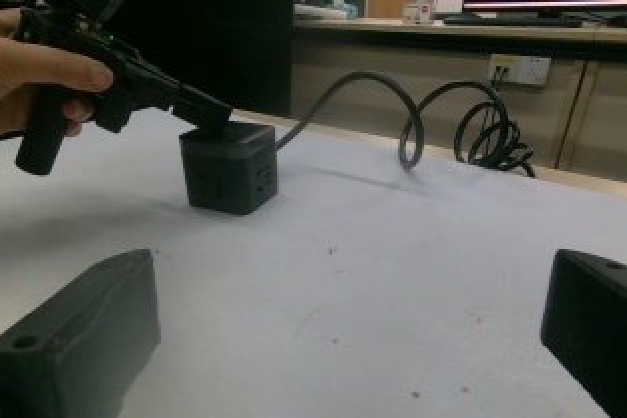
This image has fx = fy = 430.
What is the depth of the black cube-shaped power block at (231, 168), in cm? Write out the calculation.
Physical span ≈ 7.1 cm
Edges: (184, 168), (275, 168)
Apparent span = 275 − 184 = 91 px
Depth = focal length × physical span ÷ apparent span = 430 × 7.1 ÷ 91 = 33.5 cm
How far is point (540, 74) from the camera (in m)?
1.289
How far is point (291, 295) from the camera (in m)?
0.247
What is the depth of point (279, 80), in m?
1.332
